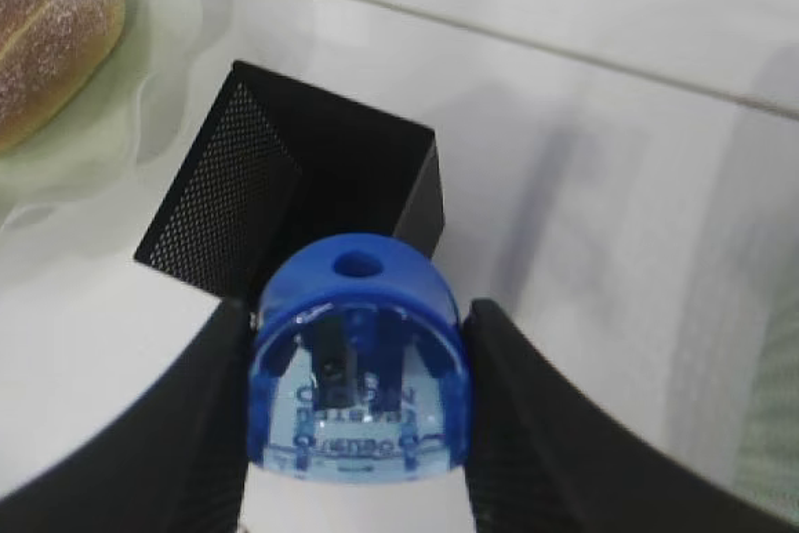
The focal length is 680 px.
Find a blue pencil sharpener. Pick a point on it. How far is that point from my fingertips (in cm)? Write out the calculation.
Where the fingertips would meet: at (353, 316), depth: about 12.1 cm
Blue pencil sharpener: at (358, 363), depth: about 9.6 cm
Ahead = object depth - fingertip depth = 9.6 - 12.1 = -2.5 cm
Right of the fingertips: about 0.1 cm
Down from the fingertips: about 0.1 cm
Distance = sqrt(ahead^2 + right^2 + down^2) = sqrt((-2.5)^2 + 0.1^2 + 0.1^2) = 2.5 cm
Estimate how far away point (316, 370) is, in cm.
9.7
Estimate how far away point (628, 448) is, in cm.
7.4
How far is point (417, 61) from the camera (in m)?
0.333
